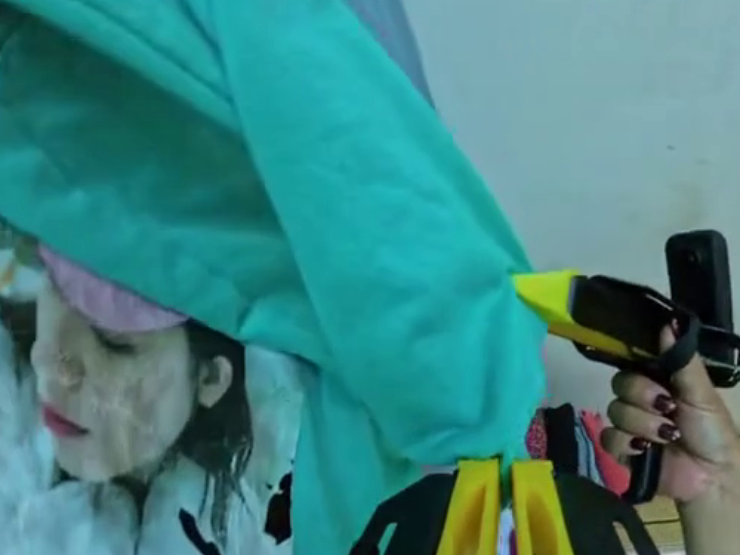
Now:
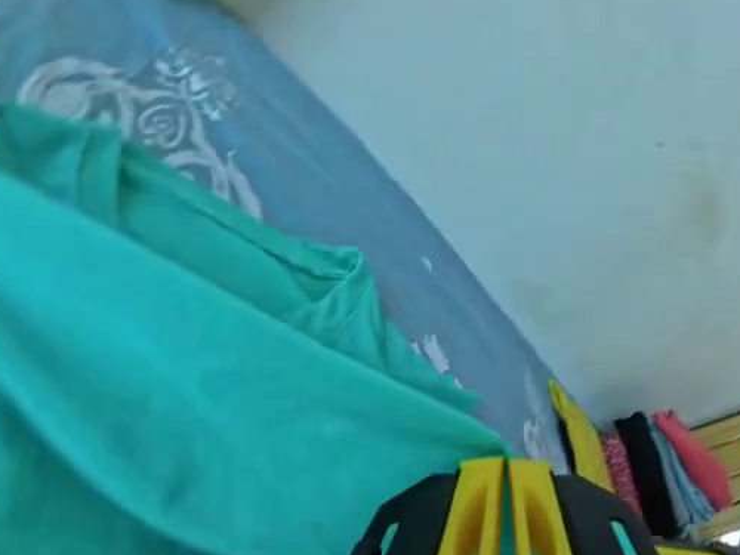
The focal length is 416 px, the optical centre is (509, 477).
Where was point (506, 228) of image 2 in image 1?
[505, 174]
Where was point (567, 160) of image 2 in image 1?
[583, 132]
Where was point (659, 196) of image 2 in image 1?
[651, 196]
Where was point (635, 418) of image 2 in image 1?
[563, 409]
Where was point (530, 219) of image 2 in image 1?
[529, 174]
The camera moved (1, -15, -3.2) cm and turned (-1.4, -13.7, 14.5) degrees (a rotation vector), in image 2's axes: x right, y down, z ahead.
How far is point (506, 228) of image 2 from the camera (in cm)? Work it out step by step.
Match in image 1: (505, 174)
Lens distortion: too large to triangulate
Depth: about 76.5 cm
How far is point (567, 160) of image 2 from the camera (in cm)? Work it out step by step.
Match in image 1: (583, 132)
Lens distortion: too large to triangulate
Depth: about 63.9 cm
